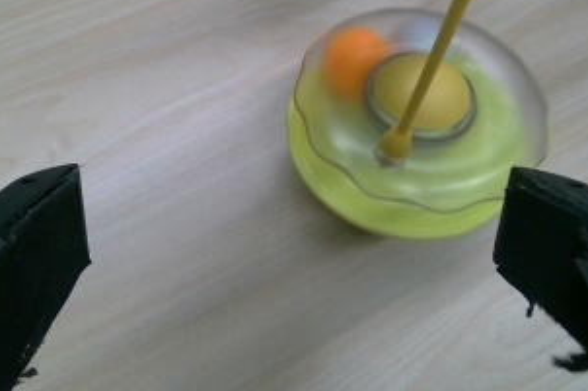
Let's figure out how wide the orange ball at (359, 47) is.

Close to 1.8 centimetres.

